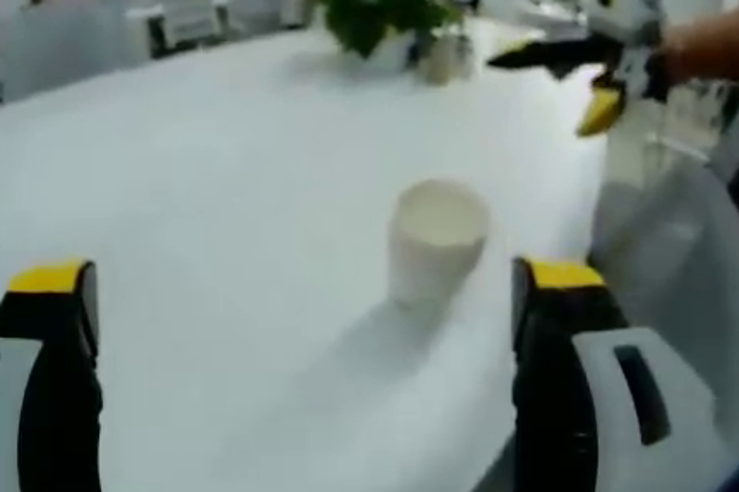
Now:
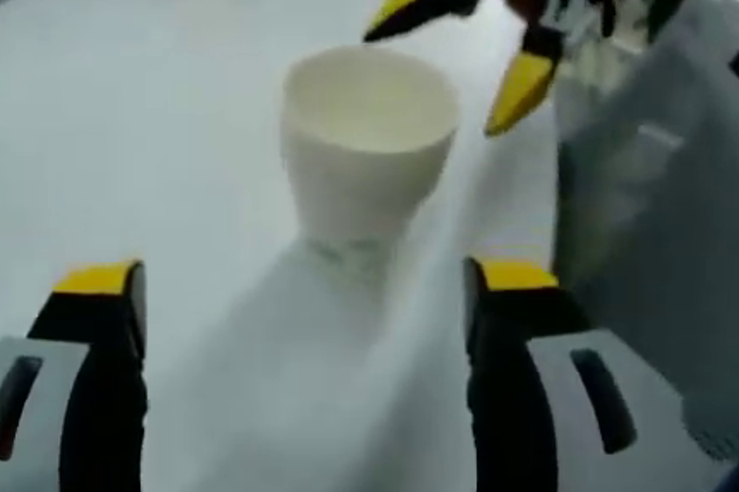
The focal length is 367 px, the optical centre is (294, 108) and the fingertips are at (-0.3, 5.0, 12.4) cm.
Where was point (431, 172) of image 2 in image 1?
[472, 257]
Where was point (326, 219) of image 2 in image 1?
[406, 282]
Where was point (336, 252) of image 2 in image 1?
[409, 306]
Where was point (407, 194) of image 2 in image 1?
[455, 267]
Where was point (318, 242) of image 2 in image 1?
[399, 300]
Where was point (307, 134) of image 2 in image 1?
[402, 223]
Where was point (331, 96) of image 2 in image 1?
[421, 209]
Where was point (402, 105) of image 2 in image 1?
[460, 217]
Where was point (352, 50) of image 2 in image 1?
[437, 178]
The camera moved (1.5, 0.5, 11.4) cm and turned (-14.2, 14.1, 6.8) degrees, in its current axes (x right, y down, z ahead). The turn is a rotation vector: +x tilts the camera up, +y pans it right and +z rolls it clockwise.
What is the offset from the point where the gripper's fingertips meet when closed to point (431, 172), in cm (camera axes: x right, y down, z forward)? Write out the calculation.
Match in image 1: (472, 257)
Lens distortion: too large to triangulate
Estimated depth ≈ 13.3 cm
Right of the camera ≈ 5.3 cm
Down from the camera ≈ 2.5 cm
Offset = (right, down, depth) - fingertips = (5.3, 2.5, 13.3) - (-0.3, 5.0, 12.4) = (5.6, -2.5, 0.9) cm
Between the fingers? no
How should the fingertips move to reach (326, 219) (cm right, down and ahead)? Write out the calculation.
Match in image 1: (406, 282)
Lens distortion: too large to triangulate
Estimated depth ≈ 15.6 cm
Right of the camera ≈ 1.4 cm
Down from the camera ≈ 4.9 cm
Offset = (right, down, depth) - fingertips = (1.4, 4.9, 15.6) - (-0.3, 5.0, 12.4) = (1.7, -0.1, 3.2) cm
Between the fingers? no
